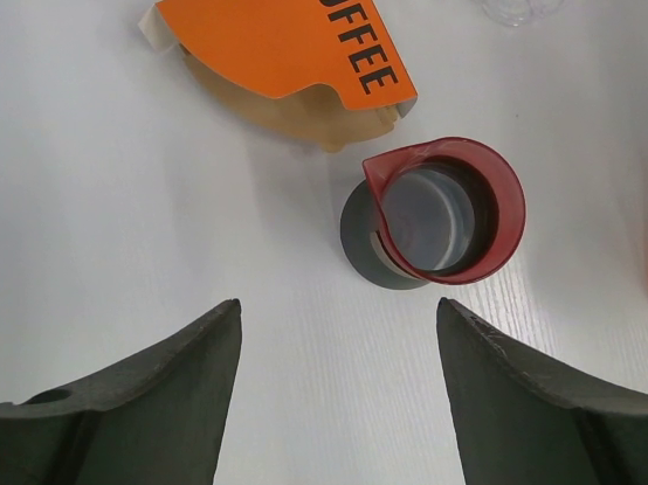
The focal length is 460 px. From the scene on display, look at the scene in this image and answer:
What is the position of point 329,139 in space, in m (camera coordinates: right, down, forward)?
(0.004, -0.072, 0.325)

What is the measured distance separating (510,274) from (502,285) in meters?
0.011

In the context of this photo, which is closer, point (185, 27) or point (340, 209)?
point (185, 27)

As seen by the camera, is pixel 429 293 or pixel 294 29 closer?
pixel 294 29

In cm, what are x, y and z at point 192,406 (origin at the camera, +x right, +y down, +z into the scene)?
(-2.9, 3.6, 10.2)

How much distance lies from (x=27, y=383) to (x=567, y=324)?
1.306ft

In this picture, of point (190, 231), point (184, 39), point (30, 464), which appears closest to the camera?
point (30, 464)

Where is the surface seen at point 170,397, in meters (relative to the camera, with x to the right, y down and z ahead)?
(-0.030, 0.031, 0.090)

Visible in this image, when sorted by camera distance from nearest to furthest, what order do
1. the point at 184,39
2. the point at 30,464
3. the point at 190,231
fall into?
the point at 30,464, the point at 184,39, the point at 190,231

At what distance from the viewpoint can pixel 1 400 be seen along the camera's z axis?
320mm

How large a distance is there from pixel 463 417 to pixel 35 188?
328 millimetres

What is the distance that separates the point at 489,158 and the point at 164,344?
0.178 meters

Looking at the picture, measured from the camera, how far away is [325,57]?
0.285 metres

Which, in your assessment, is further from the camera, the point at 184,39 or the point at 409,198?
the point at 409,198

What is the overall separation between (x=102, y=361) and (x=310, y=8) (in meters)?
0.276

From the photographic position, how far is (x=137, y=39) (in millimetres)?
337

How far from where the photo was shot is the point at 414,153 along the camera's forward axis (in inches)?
8.64

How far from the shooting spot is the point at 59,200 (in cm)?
32.8

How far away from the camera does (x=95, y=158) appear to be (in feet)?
1.085

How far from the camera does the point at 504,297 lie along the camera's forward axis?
0.343 m

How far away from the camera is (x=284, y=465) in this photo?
0.329m

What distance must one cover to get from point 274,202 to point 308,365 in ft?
0.398

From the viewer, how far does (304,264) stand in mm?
335
